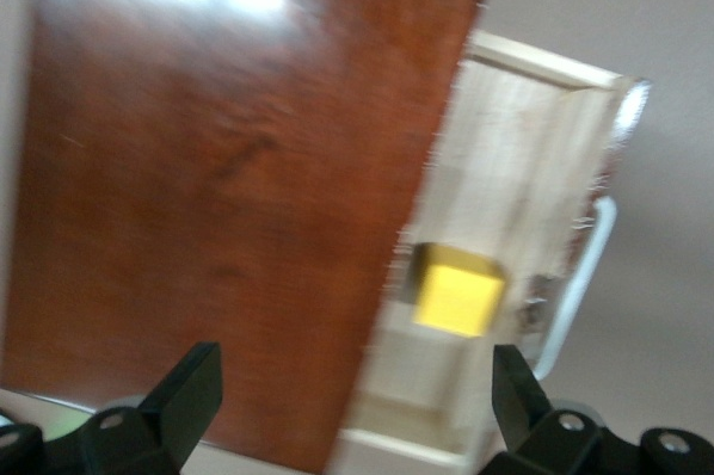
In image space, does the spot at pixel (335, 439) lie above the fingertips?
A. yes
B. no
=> B.
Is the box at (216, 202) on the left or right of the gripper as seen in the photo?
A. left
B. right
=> A.
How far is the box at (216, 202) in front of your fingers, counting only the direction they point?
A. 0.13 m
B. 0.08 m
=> A.
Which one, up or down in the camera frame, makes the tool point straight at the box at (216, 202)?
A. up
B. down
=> A.
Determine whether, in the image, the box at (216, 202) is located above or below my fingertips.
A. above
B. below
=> A.
